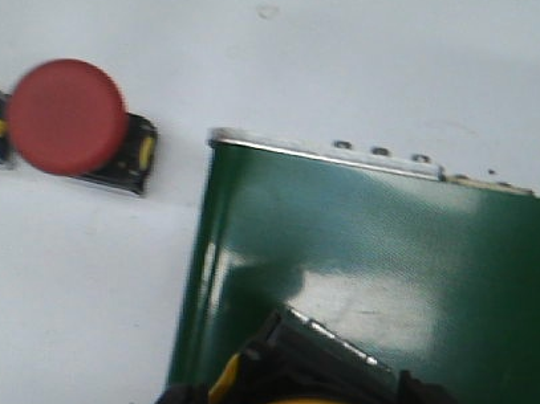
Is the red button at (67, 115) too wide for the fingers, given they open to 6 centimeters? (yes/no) no
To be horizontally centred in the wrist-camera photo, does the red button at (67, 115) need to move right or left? right
